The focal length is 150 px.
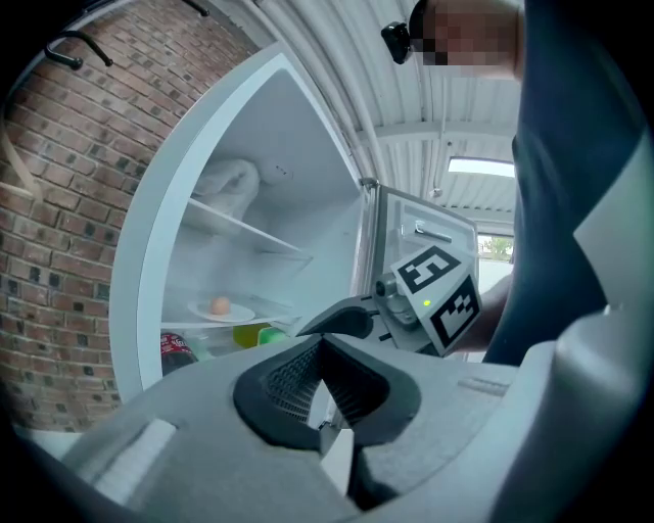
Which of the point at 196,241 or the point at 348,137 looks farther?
the point at 348,137

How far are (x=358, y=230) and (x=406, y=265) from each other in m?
0.325

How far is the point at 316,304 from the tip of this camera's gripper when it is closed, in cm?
38.0

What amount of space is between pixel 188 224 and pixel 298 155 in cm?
38.6

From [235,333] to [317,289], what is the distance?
1.113 ft

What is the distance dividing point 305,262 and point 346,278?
0.158 meters

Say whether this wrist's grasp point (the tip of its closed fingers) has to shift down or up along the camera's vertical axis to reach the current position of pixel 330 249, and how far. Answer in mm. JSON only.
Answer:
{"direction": "up", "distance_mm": 87}

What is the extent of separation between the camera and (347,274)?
457 millimetres

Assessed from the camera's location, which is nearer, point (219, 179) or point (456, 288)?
point (456, 288)

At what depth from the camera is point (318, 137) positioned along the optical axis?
0.284m

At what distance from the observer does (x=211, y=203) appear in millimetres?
315

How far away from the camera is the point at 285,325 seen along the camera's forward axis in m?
0.505

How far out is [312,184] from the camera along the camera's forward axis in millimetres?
449

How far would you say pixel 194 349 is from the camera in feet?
0.958

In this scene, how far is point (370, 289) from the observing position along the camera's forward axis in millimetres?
417

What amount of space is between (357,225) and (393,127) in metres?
1.734

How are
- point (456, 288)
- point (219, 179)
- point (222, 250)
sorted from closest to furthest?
point (456, 288) < point (219, 179) < point (222, 250)

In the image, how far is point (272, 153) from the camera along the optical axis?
0.328 metres

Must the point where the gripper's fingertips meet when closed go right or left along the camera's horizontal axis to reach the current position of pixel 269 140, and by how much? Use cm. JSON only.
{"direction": "left", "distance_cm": 13.8}

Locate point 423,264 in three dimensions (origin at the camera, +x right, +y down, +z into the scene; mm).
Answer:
(99, 4, 142)

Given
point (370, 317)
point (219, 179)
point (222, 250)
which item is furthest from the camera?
point (222, 250)

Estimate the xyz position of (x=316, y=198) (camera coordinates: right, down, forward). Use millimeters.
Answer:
(-36, -219, 526)

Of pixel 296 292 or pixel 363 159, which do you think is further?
pixel 363 159

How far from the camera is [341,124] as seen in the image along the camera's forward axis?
115.0 cm

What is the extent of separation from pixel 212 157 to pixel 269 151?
6.62 inches

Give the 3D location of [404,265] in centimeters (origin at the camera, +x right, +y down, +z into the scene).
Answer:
(8.7, 0.6, 16.2)

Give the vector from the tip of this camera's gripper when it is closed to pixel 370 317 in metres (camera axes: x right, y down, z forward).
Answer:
(0.041, 0.011, 0.053)
